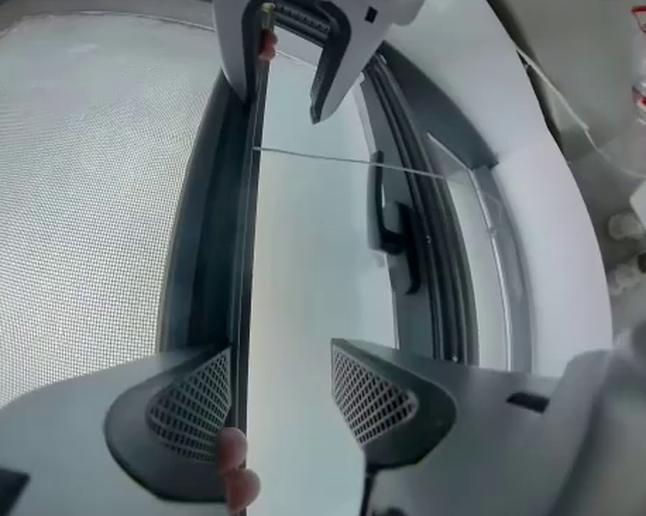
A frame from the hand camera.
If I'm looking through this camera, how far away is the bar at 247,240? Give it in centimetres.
11.6 centimetres
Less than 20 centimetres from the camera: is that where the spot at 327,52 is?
Yes
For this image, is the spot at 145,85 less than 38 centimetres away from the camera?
Yes
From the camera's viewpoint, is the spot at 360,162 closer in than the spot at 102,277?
No
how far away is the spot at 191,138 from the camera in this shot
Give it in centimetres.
18.6 centimetres
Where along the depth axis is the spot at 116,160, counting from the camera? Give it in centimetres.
13.5 centimetres
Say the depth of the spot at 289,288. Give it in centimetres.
20.2 centimetres
